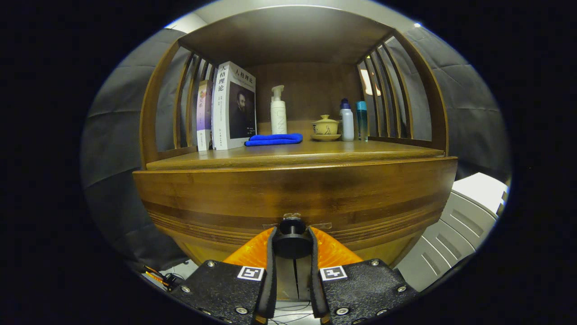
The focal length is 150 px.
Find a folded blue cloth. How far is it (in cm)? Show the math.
Location: (273, 139)
Edge pixels: (247, 141), (302, 137)
Apparent span = sqrt((302 - 247)^2 + (141 - 137)^2) = 55 px
True span: about 14.0 cm
Depth = focal length * true span / apparent span = 150 * 14.0 / 55 = 38.2 cm
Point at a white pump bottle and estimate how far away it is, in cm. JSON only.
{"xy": [278, 110], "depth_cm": 37.4}
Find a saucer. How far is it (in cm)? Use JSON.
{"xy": [326, 138], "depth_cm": 37.1}
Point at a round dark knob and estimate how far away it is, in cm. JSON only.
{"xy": [292, 239], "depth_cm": 11.7}
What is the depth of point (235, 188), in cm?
15.0
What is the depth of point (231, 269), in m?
0.063
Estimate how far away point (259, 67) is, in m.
0.421
